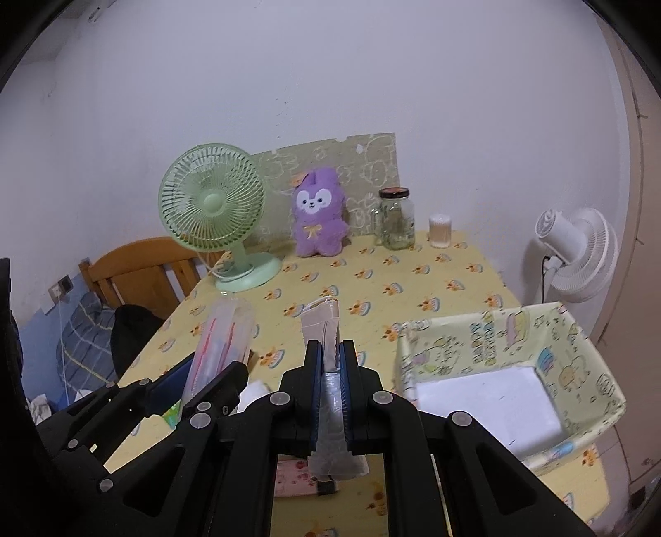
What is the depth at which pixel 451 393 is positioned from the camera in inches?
9.37

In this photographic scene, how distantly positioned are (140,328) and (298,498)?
0.84 m

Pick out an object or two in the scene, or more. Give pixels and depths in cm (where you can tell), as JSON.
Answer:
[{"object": "yellow patterned fabric basket", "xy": [587, 343]}, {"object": "beige wrapped pack", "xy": [324, 326], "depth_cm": 12.9}]

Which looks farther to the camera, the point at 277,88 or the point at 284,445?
the point at 277,88

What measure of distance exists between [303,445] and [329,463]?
4.6 centimetres

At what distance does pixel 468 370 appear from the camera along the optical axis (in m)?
0.24

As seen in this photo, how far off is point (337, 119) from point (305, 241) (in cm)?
33.3

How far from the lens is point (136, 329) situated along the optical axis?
70.5 centimetres

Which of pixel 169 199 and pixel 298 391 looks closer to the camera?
pixel 298 391

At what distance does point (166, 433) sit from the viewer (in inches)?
9.69

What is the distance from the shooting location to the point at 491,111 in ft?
1.53

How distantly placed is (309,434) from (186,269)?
0.89m

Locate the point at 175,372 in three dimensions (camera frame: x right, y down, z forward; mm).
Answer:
(-88, 51, 121)

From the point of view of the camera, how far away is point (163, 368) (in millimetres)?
357

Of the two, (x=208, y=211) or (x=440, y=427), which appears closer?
(x=440, y=427)

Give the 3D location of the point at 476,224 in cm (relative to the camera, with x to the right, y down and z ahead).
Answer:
(43.4, -17.9, 64.7)

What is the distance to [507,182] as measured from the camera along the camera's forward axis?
0.56 m

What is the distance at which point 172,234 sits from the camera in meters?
0.42
